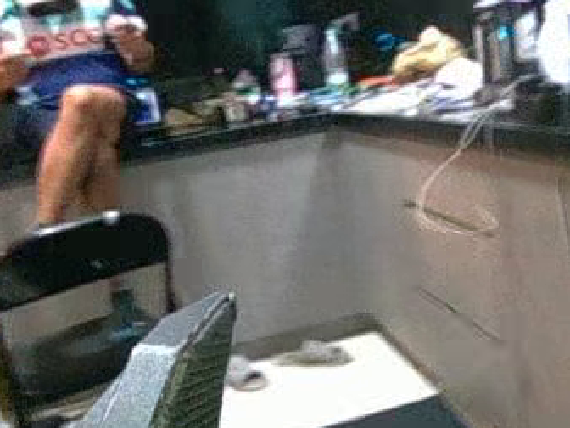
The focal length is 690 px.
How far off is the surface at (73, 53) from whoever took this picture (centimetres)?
166 cm.
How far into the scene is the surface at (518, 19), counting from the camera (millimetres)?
1465 mm.
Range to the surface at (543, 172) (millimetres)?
1034 mm.
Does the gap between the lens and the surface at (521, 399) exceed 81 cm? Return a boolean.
True
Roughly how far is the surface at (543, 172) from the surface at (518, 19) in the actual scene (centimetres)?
57 cm.
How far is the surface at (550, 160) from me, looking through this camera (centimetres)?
100 cm.
